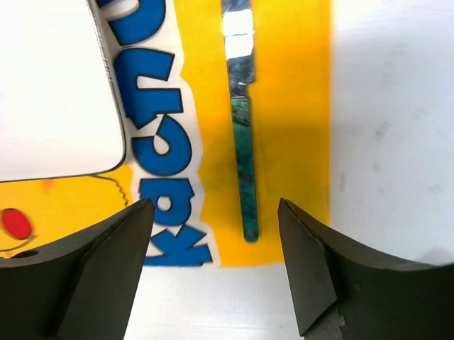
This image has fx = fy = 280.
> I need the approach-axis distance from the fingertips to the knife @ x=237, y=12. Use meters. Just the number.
0.097
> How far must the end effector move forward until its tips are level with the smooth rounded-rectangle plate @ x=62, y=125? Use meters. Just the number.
0.069
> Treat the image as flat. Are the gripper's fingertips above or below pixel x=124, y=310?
above
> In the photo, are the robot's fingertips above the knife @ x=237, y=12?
no
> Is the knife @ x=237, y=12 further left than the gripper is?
no
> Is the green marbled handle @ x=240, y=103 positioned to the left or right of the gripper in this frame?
right
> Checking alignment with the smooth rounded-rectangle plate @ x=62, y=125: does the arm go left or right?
left
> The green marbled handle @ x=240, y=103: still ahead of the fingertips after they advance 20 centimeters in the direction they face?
no
